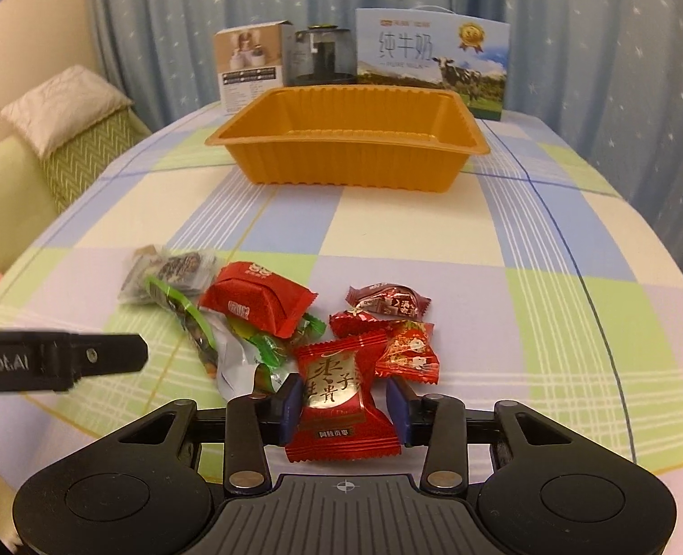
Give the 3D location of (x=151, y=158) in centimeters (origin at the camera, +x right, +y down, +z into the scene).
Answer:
(-31.3, -20.1, 47.1)

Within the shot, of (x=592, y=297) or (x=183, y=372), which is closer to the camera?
(x=183, y=372)

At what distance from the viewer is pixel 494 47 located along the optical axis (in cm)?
46.0

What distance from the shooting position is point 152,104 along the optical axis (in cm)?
117.7

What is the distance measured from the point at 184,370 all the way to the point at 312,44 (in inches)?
23.14

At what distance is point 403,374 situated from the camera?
0.532 feet

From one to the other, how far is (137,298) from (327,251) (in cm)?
15.3

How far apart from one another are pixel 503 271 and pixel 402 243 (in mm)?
85

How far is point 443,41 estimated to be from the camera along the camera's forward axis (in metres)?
0.47

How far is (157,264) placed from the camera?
0.757ft

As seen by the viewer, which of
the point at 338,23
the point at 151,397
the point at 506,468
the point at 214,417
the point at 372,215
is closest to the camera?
the point at 506,468

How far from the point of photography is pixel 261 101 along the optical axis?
0.40 metres

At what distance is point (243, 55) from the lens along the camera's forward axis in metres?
0.53

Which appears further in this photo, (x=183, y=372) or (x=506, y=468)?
(x=183, y=372)

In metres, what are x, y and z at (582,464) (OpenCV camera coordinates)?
(0.051, 0.038, 0.049)

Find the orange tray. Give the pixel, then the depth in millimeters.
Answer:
(346, 138), 284 millimeters

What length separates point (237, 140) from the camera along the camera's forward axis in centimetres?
29.5

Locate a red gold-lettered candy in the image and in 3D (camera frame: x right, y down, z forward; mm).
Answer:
[339,397], at (-1, 46, 124)
